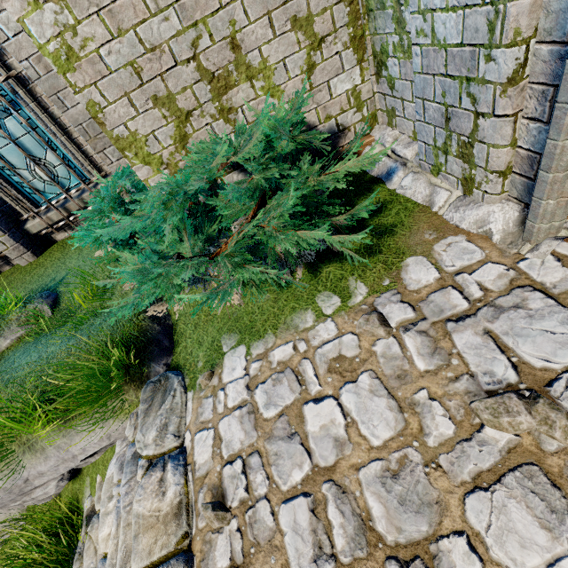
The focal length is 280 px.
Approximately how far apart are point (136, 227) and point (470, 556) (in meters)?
3.07

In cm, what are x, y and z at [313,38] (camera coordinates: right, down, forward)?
(31, -254, 294)

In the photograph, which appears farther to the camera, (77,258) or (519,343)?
(77,258)

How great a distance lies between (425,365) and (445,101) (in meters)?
1.93

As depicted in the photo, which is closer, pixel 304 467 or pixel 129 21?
pixel 304 467

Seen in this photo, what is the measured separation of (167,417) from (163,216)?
1.86m

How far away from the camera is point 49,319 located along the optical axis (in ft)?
15.0

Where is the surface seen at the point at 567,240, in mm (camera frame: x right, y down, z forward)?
(1919, -297, 1922)

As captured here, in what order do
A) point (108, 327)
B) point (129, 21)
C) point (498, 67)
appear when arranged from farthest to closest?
1. point (108, 327)
2. point (129, 21)
3. point (498, 67)

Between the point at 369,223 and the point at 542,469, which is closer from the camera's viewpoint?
the point at 542,469

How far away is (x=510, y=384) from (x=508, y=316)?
1.42 ft

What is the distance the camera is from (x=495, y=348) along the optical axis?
1.70 meters

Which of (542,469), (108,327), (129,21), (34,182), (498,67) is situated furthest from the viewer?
(34,182)

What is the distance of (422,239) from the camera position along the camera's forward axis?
245cm

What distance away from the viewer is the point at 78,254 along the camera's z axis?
219 inches

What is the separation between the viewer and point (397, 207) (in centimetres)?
286

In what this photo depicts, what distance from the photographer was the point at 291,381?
89.0 inches

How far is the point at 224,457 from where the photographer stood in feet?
7.03

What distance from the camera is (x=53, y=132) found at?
5.27 meters

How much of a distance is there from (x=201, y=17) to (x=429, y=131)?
2.35 meters

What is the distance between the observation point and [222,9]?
8.67ft

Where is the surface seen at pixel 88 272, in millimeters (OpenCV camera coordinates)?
(-3074, -174, 4461)

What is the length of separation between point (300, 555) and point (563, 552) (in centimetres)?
121
